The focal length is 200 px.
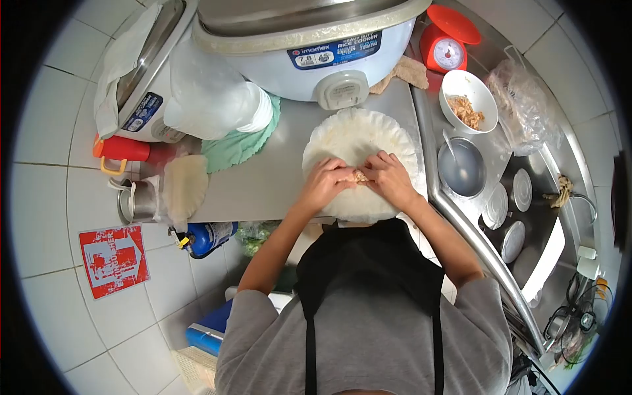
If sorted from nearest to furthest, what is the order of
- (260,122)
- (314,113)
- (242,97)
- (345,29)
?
(345,29)
(242,97)
(260,122)
(314,113)

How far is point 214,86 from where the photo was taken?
0.980 ft

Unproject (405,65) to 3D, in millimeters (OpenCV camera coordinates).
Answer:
(213, -340, 385)

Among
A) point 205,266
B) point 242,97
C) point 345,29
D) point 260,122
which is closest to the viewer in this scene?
point 345,29

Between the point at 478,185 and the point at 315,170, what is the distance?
1.388ft

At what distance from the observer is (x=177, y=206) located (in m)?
0.475

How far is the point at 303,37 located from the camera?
0.575 feet

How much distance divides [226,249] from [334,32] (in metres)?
1.262

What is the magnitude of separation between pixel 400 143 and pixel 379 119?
7.2 cm

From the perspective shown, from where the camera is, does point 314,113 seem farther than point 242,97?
Yes

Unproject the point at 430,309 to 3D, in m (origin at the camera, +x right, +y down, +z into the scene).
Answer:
(0.150, 0.145, 0.215)

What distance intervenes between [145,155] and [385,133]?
838mm

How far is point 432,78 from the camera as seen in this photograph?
43.5 centimetres

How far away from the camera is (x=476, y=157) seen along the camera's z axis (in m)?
0.398

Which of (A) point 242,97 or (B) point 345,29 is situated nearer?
(B) point 345,29

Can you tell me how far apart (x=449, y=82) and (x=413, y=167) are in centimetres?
31.7

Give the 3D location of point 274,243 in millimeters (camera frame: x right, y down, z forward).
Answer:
(-83, 75, 359)

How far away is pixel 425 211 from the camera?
0.334 m

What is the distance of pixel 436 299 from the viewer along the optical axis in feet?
0.756

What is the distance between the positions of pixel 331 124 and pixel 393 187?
0.206 m

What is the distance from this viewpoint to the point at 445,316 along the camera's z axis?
0.714 ft

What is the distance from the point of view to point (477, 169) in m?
0.404
